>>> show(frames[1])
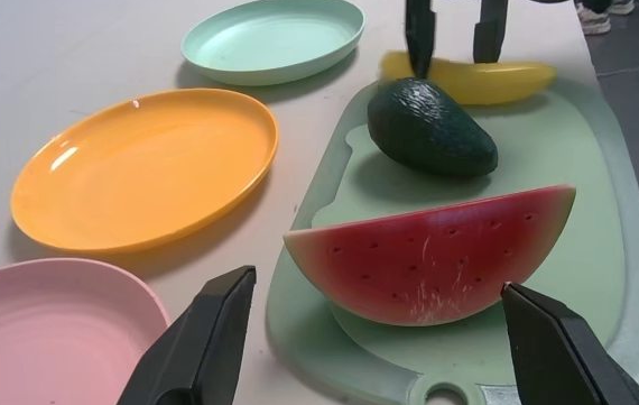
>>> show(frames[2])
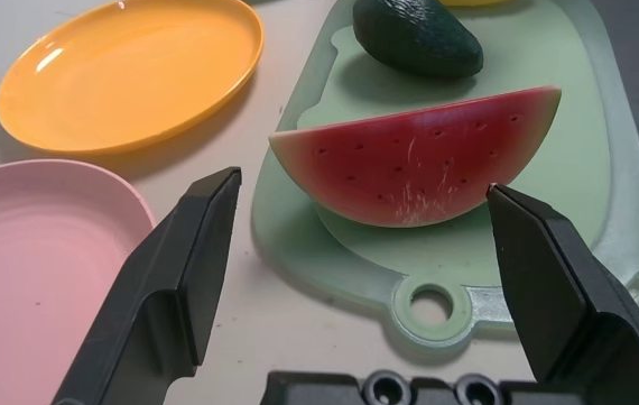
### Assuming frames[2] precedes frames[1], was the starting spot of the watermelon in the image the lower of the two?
No

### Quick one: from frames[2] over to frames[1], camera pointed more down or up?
Up

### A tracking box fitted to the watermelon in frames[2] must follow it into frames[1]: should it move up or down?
Down

